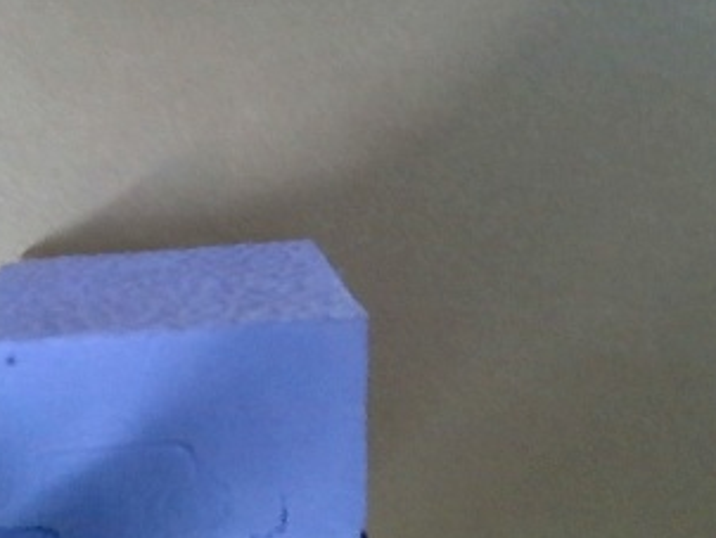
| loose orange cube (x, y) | no loose orange cube in view |
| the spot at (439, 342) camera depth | 192 mm |
